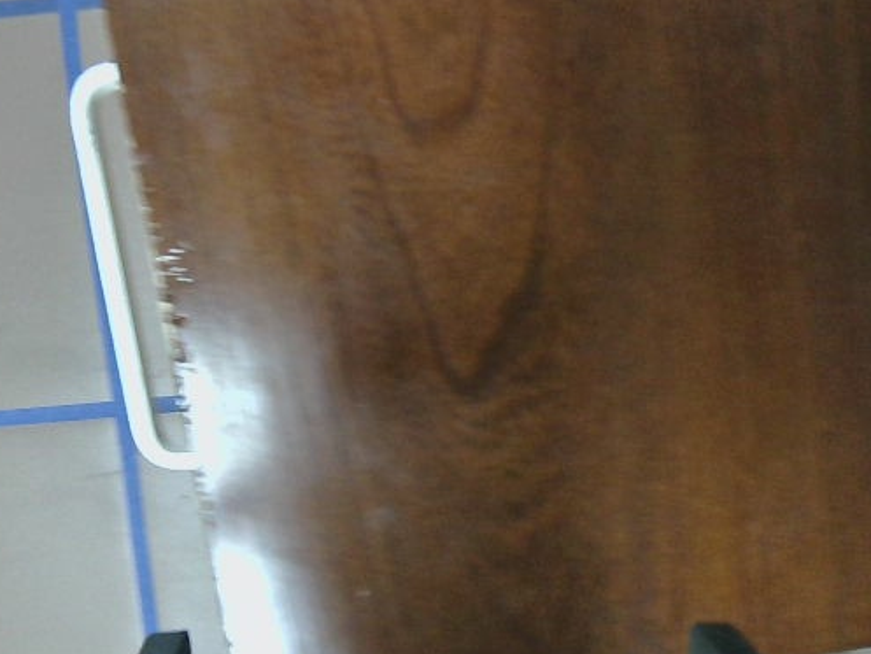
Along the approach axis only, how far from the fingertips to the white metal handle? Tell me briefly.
Estimated 314 mm.
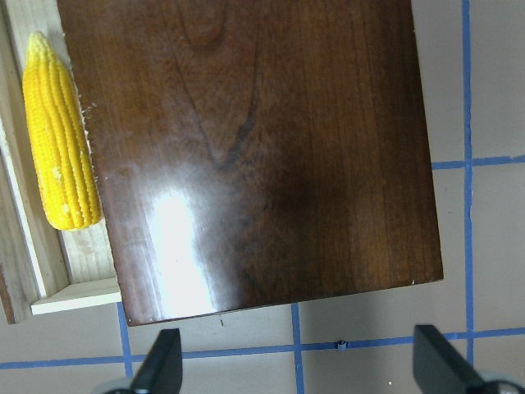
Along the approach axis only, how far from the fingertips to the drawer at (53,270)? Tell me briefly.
Estimated 253 mm.
